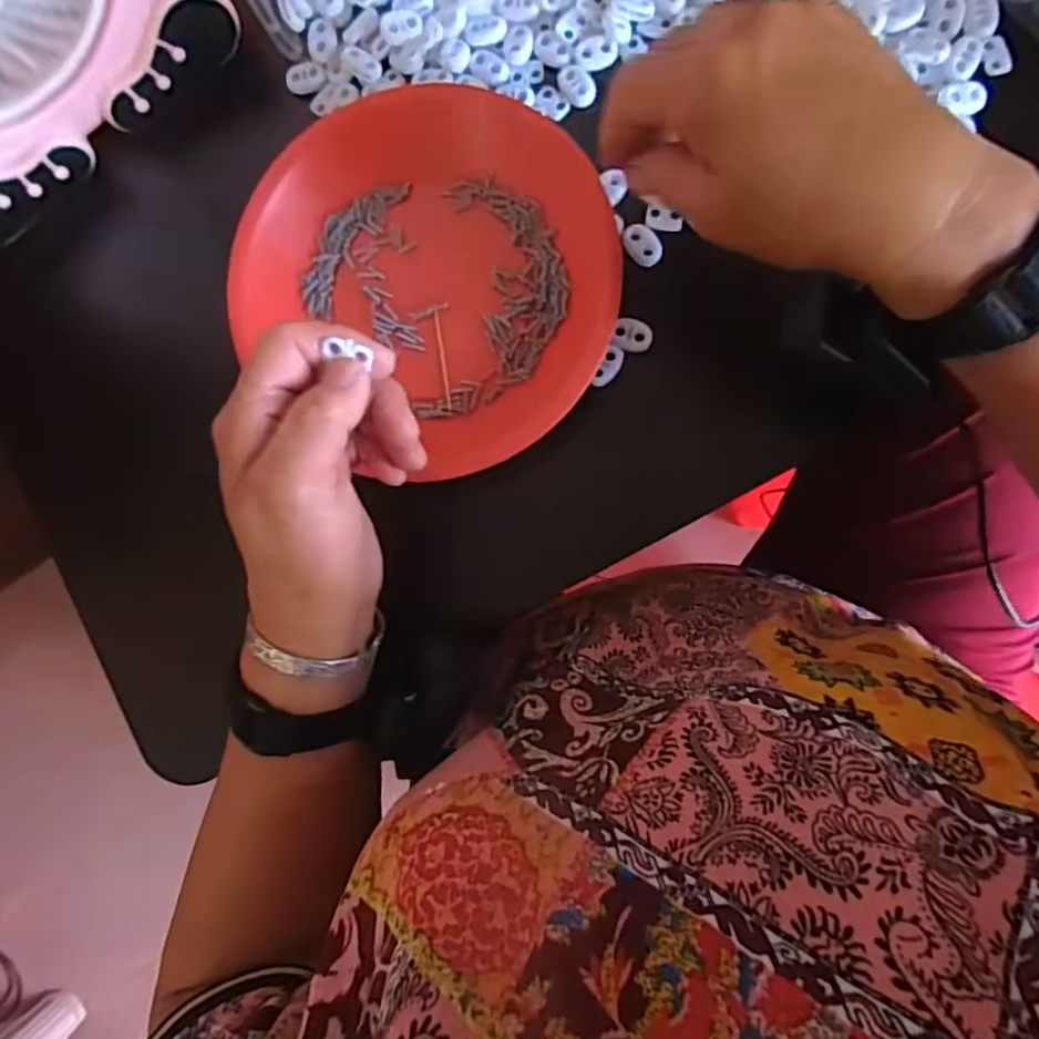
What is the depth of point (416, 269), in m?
0.33
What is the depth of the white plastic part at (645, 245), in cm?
34.1
